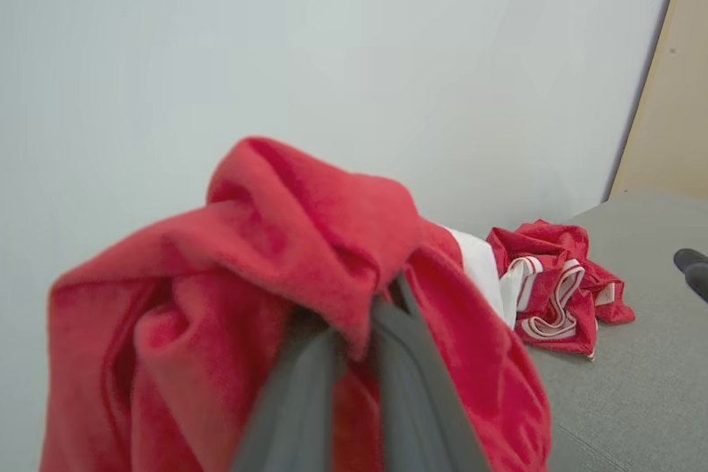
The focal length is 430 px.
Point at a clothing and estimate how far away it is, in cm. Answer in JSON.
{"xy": [562, 291], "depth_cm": 51.6}
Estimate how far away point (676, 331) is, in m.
0.526
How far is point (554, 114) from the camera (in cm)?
114.3
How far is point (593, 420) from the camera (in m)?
0.435
